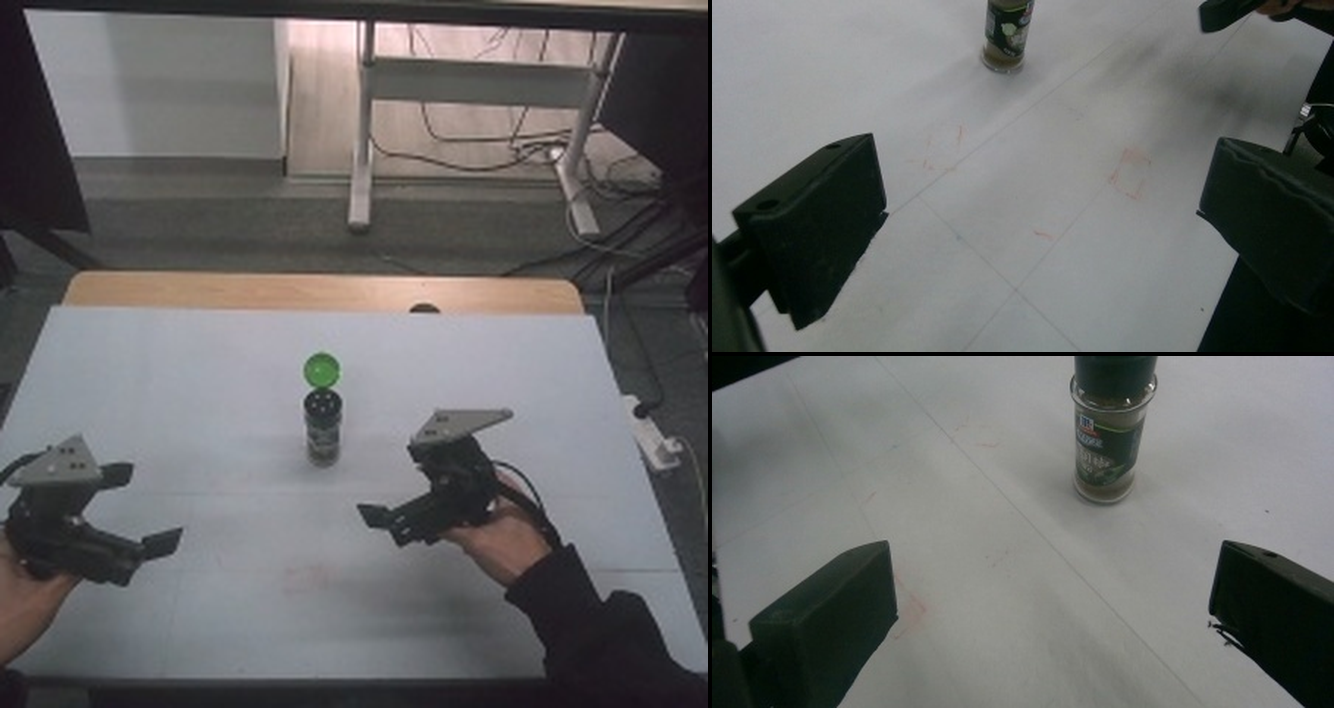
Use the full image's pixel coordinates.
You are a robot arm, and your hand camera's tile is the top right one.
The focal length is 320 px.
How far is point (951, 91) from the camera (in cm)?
27.3
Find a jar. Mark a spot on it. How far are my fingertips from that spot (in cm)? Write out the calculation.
Where the fingertips would meet: at (1037, 162), depth ≈ 10.8 cm
Jar: at (1006, 35), depth ≈ 26.4 cm
Ahead = object depth − fingertip depth = 26.4 − 10.8 = 15.6 cm
Right of the fingertips ≈ -1.9 cm
Down from the fingertips ≈ -11.2 cm
Distance = √(ahead² + right² + down²) = √(15.6² + (-1.9)² + (-11.2)²) = 19.3 cm
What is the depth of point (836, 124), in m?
0.237
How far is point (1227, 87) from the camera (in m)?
0.347
